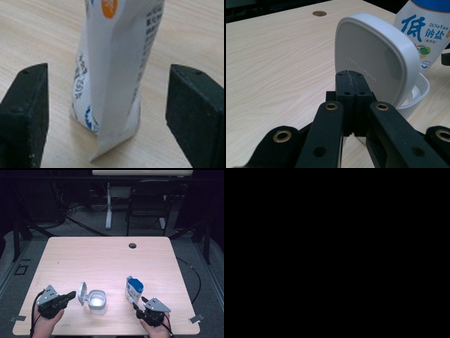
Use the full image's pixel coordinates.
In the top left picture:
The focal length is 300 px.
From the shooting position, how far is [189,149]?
0.091m

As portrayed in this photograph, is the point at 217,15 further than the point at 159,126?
Yes

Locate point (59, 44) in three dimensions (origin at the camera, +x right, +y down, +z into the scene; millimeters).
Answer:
(-40, -30, 222)

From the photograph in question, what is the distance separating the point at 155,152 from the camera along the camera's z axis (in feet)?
0.573

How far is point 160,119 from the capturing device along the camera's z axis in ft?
0.622

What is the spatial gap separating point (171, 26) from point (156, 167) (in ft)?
0.416

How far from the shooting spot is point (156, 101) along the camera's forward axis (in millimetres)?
198

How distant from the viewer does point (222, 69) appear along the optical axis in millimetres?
225

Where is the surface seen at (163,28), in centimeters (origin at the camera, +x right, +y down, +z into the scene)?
(4.2, -4.7, 24.9)

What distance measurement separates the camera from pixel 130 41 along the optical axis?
9.1 cm

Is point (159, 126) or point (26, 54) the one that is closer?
point (159, 126)

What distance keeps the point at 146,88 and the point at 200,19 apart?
9.7 cm

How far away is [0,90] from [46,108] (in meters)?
0.107

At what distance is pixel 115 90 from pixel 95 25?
0.084ft

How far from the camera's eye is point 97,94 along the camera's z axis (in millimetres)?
113

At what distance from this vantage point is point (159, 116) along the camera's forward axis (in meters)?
0.191

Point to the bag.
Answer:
[122,7]

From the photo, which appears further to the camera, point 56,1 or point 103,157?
point 56,1
